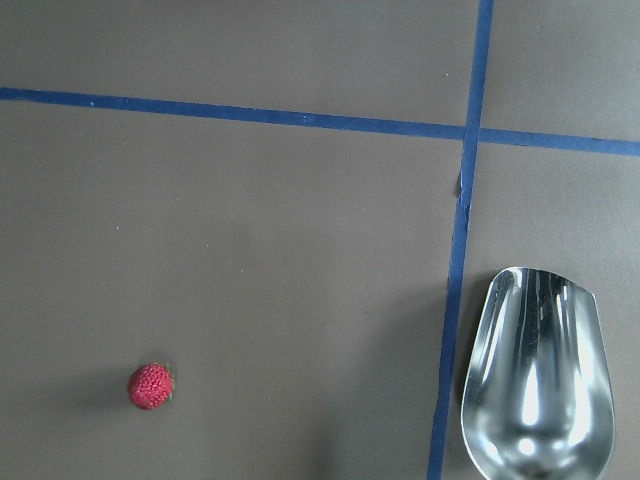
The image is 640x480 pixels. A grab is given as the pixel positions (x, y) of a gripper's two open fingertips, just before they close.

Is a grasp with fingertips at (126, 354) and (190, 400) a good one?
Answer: Yes

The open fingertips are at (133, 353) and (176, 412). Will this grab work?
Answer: Yes

